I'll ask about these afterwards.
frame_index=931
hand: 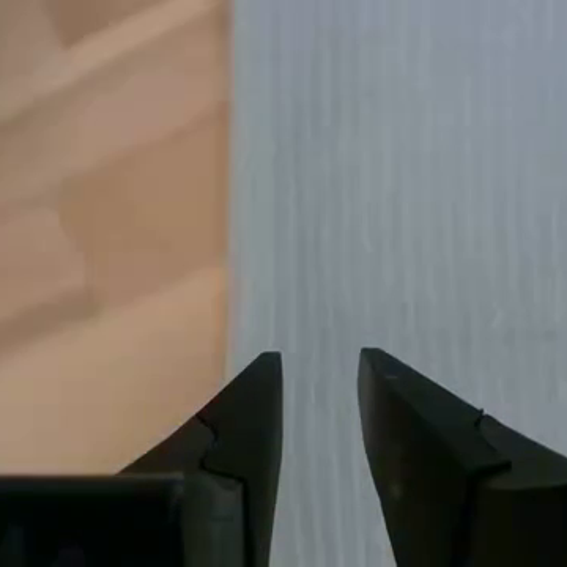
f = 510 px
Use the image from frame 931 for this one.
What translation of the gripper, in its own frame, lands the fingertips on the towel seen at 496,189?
Right: 7.4 cm, up: 2.6 cm, forward: 9.0 cm.
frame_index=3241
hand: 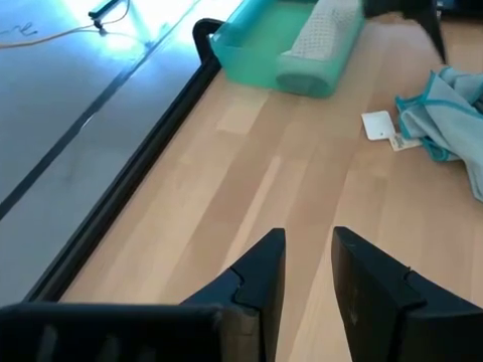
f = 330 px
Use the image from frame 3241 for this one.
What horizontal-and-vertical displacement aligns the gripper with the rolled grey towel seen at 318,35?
Right: 4.6 cm, up: 9.8 cm.
